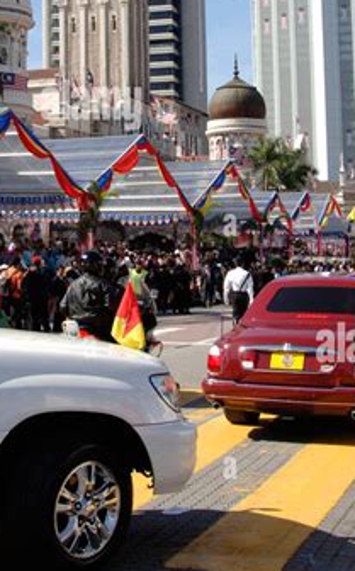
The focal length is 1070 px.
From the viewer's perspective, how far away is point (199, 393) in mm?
13604

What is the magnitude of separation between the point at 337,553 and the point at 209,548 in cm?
71

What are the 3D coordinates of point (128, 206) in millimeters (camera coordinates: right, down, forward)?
(-1618, -2599, 35440)

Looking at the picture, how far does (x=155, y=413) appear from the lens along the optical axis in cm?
597

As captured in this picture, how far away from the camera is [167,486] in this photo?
607cm

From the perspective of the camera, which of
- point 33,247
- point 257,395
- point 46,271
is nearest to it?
point 257,395

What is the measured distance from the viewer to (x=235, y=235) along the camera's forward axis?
145ft

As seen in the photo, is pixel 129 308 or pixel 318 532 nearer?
pixel 318 532

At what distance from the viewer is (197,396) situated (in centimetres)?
1333

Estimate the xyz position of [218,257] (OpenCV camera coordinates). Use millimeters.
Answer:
(1433, -1011, 38447)

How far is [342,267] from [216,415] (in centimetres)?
2915

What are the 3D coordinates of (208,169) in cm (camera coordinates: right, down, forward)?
(100, -378, 3499)

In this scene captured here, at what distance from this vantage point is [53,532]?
547cm

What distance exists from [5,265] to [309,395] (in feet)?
39.7

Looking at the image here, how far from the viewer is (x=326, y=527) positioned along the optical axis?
6.94m

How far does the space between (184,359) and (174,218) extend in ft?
56.7

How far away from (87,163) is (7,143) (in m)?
4.01

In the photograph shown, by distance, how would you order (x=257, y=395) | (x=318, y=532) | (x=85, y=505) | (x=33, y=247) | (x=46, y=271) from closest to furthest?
(x=85, y=505)
(x=318, y=532)
(x=257, y=395)
(x=46, y=271)
(x=33, y=247)

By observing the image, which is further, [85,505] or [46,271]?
[46,271]

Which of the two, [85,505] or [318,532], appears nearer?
[85,505]

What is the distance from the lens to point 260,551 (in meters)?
6.36

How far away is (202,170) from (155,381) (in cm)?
2906

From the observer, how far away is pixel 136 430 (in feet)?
19.3
